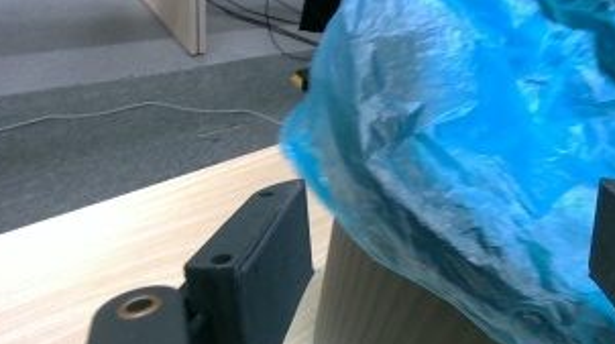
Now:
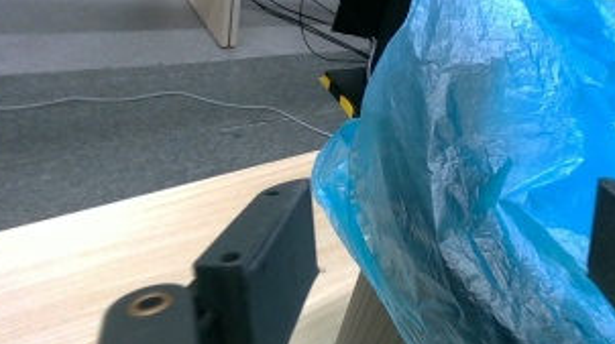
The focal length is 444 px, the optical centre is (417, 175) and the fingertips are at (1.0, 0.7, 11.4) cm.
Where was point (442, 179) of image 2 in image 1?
[367, 118]
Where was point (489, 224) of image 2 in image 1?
[411, 150]
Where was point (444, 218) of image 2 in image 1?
[370, 144]
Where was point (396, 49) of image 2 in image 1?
[334, 28]
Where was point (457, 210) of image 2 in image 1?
[379, 139]
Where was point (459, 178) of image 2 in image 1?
[381, 117]
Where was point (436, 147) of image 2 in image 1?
[364, 96]
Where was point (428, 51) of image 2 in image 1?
[357, 28]
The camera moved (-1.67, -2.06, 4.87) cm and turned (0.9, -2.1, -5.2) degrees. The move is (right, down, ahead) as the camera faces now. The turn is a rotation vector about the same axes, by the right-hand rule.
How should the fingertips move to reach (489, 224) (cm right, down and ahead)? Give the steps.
Match in image 1: (411, 150)
Lens distortion: small
Without the rotation = (411, 150) rotated by (-0.9, 2.1, 5.2) degrees = (429, 157)
Parallax in y = 157 - 224 = -67 px
Pixels from centre = 157 - 175 = -18 px
Depth = (focal length * move down - pixels from centre * move ahead) / parallax = (444 * (-2.06) - (-18) * 4.87) / (-67) = (-914.64 - (-87.66)) / (-67) = -826.98 / (-67) = 12.3 cm
Right of the camera = (x - centre x) * depth / focal length = (489 - 417) * 12.3 / 444 = 2.0 cm
Down from the camera = (y - centre y) * depth / focal length = (224 - 175) * 12.3 / 444 = 1.4 cm
From the fingertips = (right, down, depth) - fingertips = (2.0, 1.4, 12.3) - (1.0, 0.7, 11.4) = (1.0, 0.7, 0.9) cm
If I closed now, would that point be between the fingertips? maybe
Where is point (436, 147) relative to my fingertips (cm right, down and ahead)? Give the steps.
Match in image 1: (364, 96)
Lens distortion: small
Without the rotation = (364, 96) rotated by (-0.9, 2.1, 5.2) degrees = (388, 100)
Parallax in x = 388 - 436 = -48 px
Pixels from centre = 388 - 417 = -29 px
Depth = (focal length * move right - pixels from centre * move ahead) / parallax = (444 * (-1.67) - (-29) * 4.87) / (-48) = (-741.48 - (-141.23)) / (-48) = -600.25 / (-48) = 12.5 cm
Right of the camera = (x - centre x) * depth / focal length = (436 - 417) * 12.5 / 444 = 0.5 cm
Down from the camera = (y - centre y) * depth / focal length = (147 - 175) * 12.5 / 444 = -0.8 cm
From the fingertips = (right, down, depth) - fingertips = (0.5, -0.8, 12.5) - (1.0, 0.7, 11.4) = (-0.5, -1.5, 1.1) cm
If I closed now, would that point be between the fingertips? no
